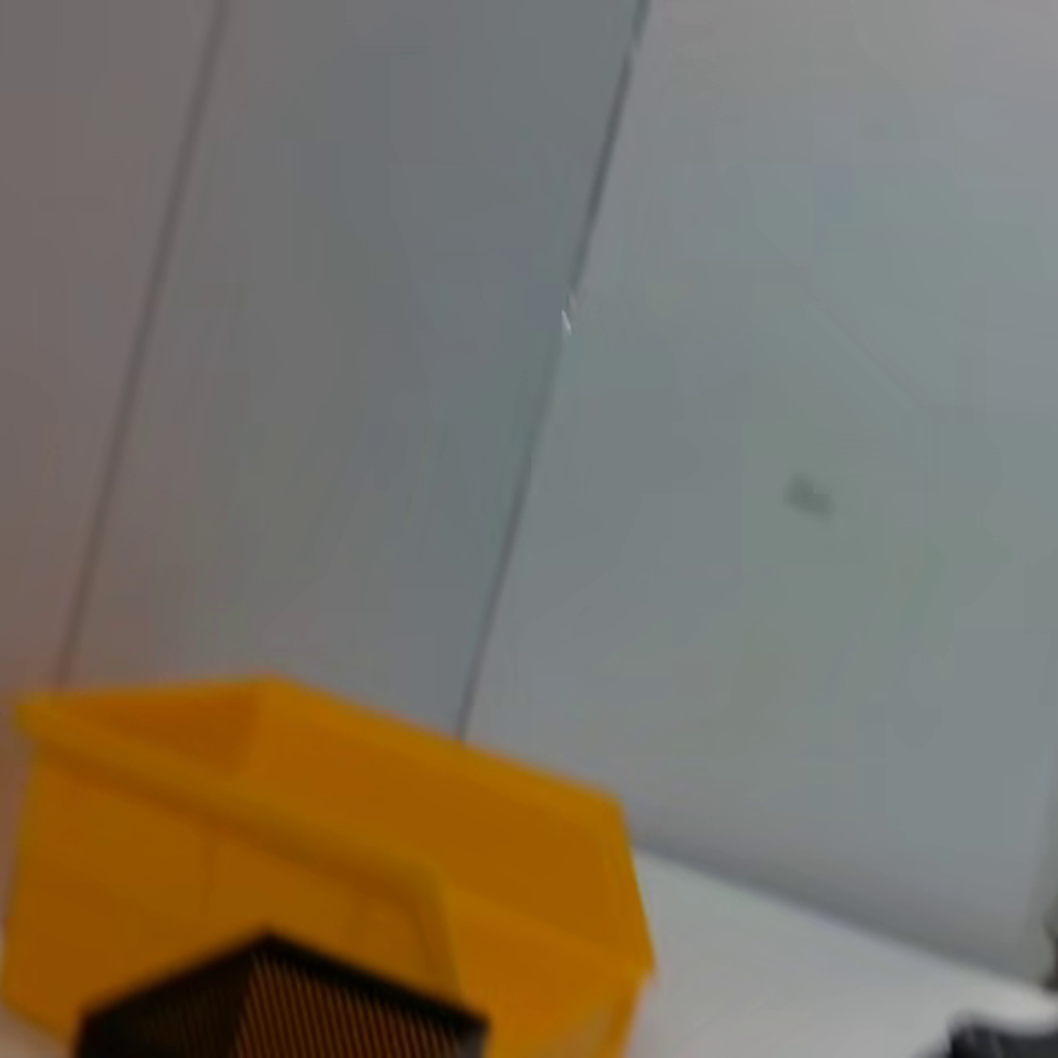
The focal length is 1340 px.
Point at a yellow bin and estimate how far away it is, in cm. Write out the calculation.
Pixel: (203, 816)
Edge pixels: (19, 852), (636, 880)
Size in the image = √((636 − 19)² + (880 − 852)²) = 618 px
Real size ≈ 22.9 cm
Depth = focal length × real size ÷ size in the image = 1340 × 22.9 ÷ 618 = 49.7 cm
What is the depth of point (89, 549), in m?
0.556
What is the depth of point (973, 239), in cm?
87.6
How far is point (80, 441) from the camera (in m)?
0.536
